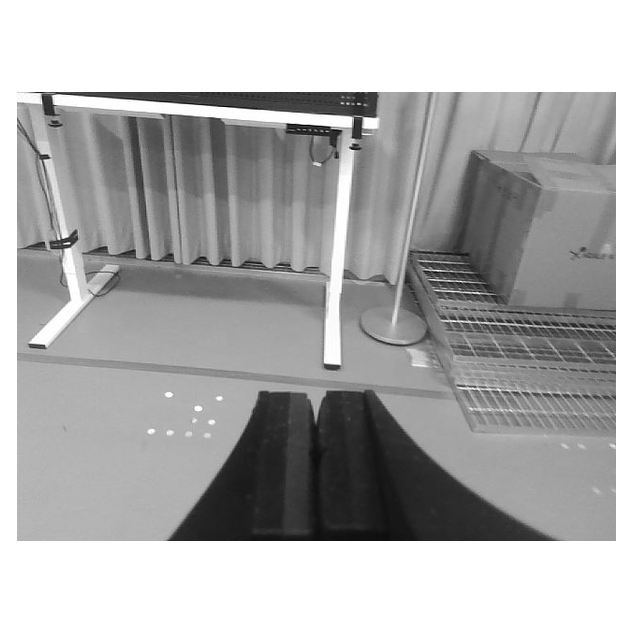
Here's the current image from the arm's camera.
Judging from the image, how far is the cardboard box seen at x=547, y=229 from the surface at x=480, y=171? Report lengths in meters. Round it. 0.7
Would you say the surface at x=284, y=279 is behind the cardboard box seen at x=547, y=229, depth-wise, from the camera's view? yes
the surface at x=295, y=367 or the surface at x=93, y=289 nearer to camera surface at x=295, y=367
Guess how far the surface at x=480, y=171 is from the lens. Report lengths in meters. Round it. 2.2
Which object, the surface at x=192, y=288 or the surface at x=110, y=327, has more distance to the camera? surface at x=192, y=288
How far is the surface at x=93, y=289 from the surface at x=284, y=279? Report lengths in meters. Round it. 0.9
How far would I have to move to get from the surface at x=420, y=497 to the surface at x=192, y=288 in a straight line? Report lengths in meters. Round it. 2.1
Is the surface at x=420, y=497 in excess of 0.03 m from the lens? yes
